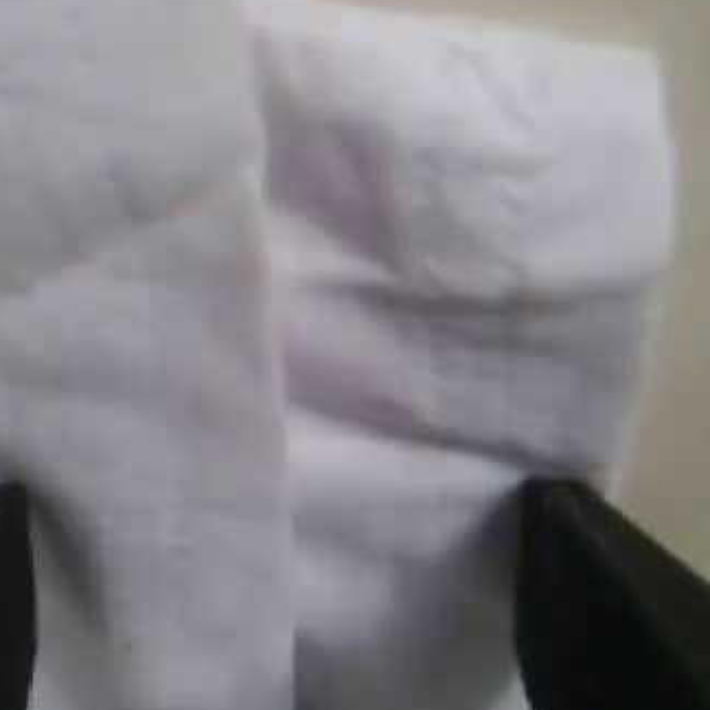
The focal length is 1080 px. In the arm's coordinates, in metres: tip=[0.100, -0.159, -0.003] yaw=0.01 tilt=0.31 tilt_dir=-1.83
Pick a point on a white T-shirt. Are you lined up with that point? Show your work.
White T-shirt: at (9, 191)
Going straight down, the gripper lands at: (283, 554)
Error right in the image: about -0.027 m
Error up in the image: about 0.043 m
Image right, in the arm's axes = (cos(yaw), sin(yaw)) = (cos(0.01), sin(0.01)) = (1.000, 0.010)
Image up, in the arm's axes = (-sin(yaw), cos(yaw)) = (-0.010, 1.000)
Move = error right * image right + error up * image up = -0.027 * (1.000, 0.010) + 0.043 * (-0.010, 1.000) = (-0.027, 0.043) m
New position = tip + move = (0.100, -0.159) + (-0.027, 0.043) = (0.073, -0.116) m
Length of the move = sqrt((-0.027)^2 + 0.043^2) = 0.051 m
Lined up (within 0.02 m)? 0.051 >= 0.02, so no
